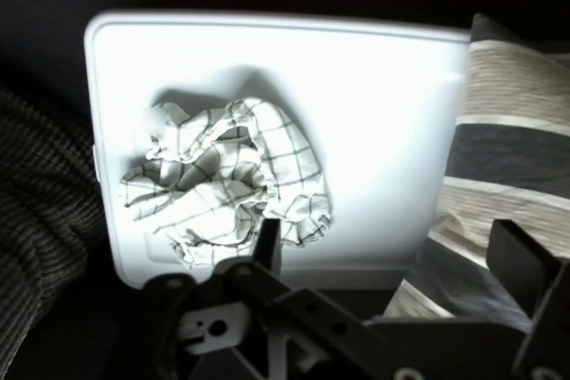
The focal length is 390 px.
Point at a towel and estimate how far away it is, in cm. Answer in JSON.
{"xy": [229, 174], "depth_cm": 52.5}
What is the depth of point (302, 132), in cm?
54.3
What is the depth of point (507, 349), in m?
0.09
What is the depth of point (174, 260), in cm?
60.1
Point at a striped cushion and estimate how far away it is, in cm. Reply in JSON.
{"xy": [545, 167], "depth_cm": 41.4}
